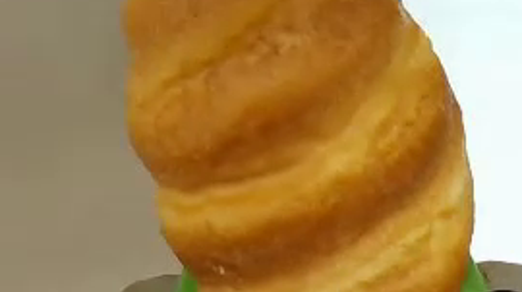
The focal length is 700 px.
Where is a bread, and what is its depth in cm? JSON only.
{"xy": [298, 130], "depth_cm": 9.9}
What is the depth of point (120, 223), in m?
0.28
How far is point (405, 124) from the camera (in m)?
0.10
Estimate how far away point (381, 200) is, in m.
0.10
